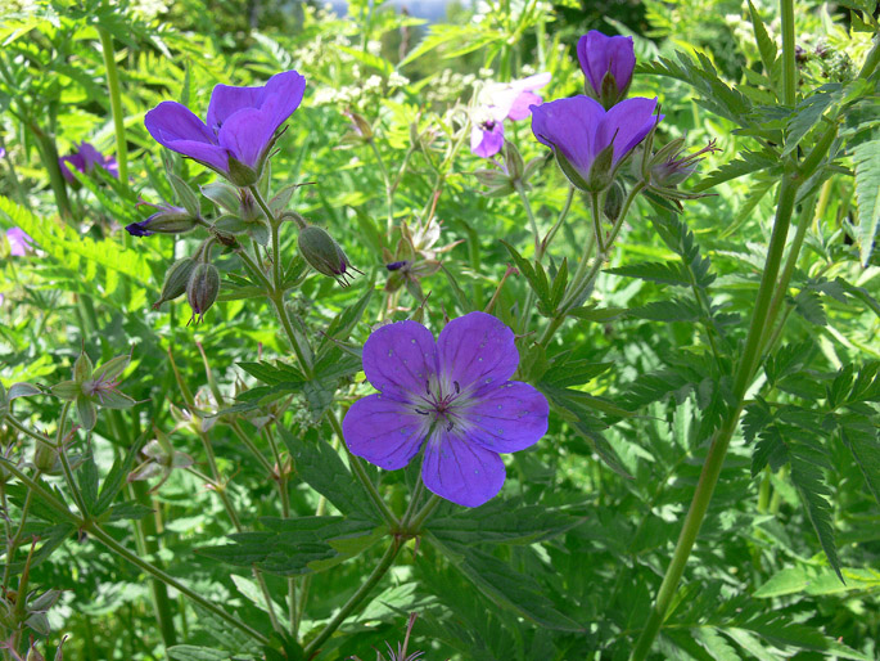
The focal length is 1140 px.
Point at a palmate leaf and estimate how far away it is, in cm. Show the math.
Position in the image: (298, 544)
Edges: (198, 553), (386, 533)
Size in the image = √((386 - 198)² + (553 - 533)²) = 189 px
Actual size ≈ 3.0 cm
Depth = focal length · actual size / size in the image = 1140 · 3.0 / 189 = 18.1 cm
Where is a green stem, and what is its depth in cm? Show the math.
Position in the image: (172, 581)
Edges: (84, 526), (267, 643)
Size in the image = √((267 - 84)² + (643 - 526)²) = 217 px
Actual size ≈ 3.6 cm
Depth = focal length · actual size / size in the image = 1140 · 3.6 / 217 = 18.9 cm
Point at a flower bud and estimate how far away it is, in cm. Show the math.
Position in the image: (165, 221)
Edges: (126, 229), (198, 217)
Size in the image = √((198 - 126)² + (229 - 217)²) = 73 px
Actual size ≈ 1.1 cm
Depth = focal length · actual size / size in the image = 1140 · 1.1 / 73 = 17.2 cm
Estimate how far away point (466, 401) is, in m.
0.178
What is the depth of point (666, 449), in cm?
25.4
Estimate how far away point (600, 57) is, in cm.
18.4
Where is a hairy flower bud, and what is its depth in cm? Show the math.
Position in the image: (324, 253)
Edges: (301, 229), (347, 286)
Size in the image = √((347 - 301)² + (286 - 229)²) = 73 px
Actual size ≈ 1.1 cm
Depth = focal length · actual size / size in the image = 1140 · 1.1 / 73 = 17.2 cm
